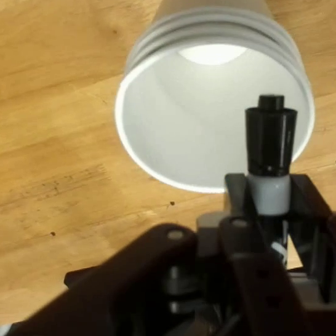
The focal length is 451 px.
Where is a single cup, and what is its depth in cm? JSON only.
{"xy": [191, 128], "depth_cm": 25.6}
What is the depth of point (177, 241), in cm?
11.6
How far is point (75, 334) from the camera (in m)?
0.09
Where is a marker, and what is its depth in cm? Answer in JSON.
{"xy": [270, 158], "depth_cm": 15.2}
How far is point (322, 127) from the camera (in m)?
0.38
